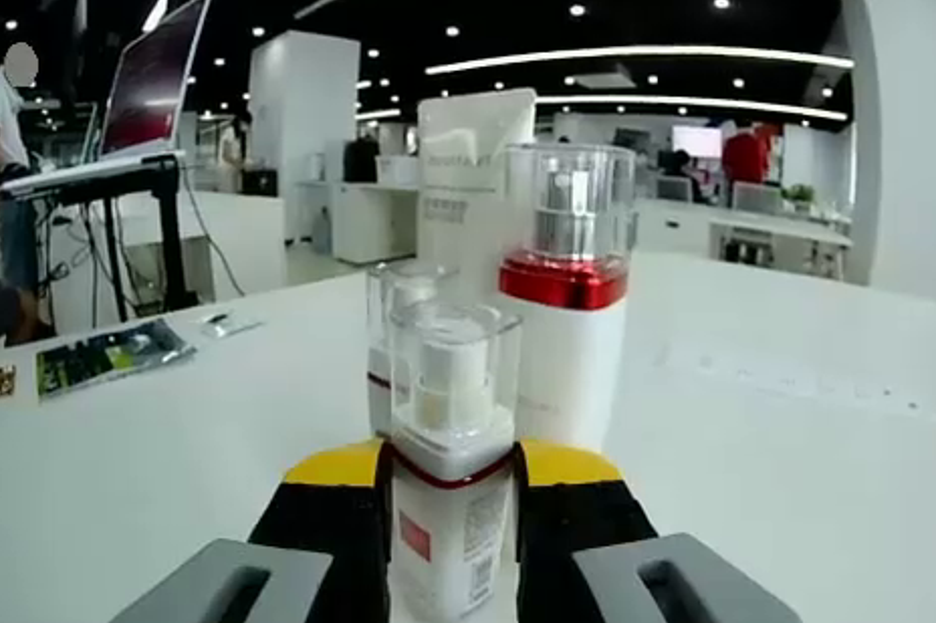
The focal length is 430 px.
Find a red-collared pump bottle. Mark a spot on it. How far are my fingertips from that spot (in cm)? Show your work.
Where the fingertips would meet: pixel (487, 432), depth ≈ 12.8 cm
Red-collared pump bottle: pixel (561, 281), depth ≈ 11.9 cm
Ahead = object depth − fingertip depth = 11.9 − 12.8 = -0.9 cm
Right of the fingertips ≈ 2.0 cm
Down from the fingertips ≈ -4.9 cm
Distance = √(ahead² + right² + down²) = √((-0.9)² + 2.0² + (-4.9)²) = 5.4 cm
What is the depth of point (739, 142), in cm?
314.1
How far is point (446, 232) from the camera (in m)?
0.156
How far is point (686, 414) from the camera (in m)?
0.273
